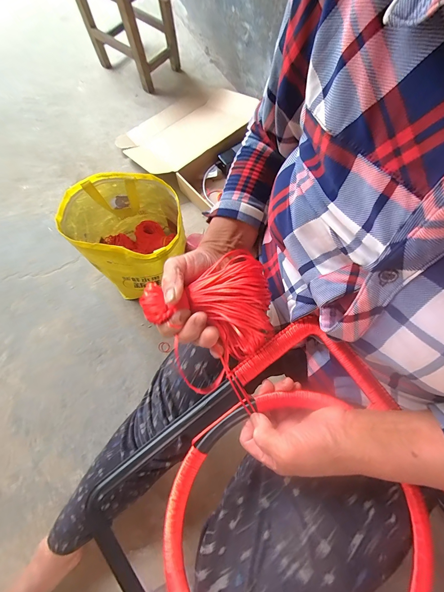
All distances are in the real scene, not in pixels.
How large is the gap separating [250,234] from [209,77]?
939 millimetres

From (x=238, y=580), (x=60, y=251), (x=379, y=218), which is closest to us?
(x=379, y=218)

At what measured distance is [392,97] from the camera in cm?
17.1

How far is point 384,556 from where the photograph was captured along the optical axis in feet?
0.867

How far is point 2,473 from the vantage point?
63.6 centimetres

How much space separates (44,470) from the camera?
63.6 cm

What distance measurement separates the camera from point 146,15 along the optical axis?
0.817 m

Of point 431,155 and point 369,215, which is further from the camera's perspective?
point 369,215

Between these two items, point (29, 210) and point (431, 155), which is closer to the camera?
point (431, 155)

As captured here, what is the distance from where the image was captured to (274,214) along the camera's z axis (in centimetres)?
28.2

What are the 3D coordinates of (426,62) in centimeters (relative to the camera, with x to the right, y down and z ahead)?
(11.6, -13.2, 15.0)

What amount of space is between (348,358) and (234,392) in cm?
13.6

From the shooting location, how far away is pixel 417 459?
0.762 feet

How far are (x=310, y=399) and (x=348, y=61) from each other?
11.71 inches

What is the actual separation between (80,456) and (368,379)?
2.259 ft

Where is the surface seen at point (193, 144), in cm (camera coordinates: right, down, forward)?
(-10.2, -54.4, 95.2)

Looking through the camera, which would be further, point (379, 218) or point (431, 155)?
point (379, 218)

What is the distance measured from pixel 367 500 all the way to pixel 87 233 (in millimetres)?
726

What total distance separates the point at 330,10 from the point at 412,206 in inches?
5.59

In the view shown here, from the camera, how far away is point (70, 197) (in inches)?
22.80

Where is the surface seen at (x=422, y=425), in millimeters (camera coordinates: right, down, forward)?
(191, 123, 254)

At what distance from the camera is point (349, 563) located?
25.6 centimetres

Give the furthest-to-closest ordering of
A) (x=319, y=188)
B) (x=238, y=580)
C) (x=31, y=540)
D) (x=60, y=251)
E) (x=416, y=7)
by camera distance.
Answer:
(x=60, y=251)
(x=31, y=540)
(x=238, y=580)
(x=319, y=188)
(x=416, y=7)
